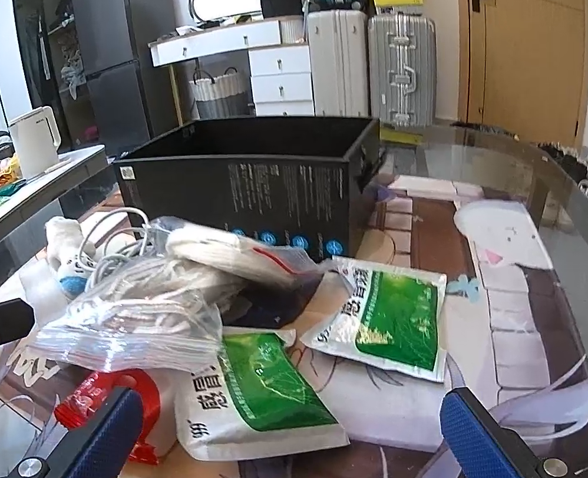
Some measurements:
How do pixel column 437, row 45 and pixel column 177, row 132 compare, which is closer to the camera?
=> Pixel column 177, row 132
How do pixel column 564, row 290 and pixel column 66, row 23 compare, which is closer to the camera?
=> Pixel column 564, row 290
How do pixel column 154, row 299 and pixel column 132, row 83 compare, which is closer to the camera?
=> Pixel column 154, row 299
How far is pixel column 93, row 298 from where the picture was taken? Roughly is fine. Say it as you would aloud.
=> Fourteen centimetres
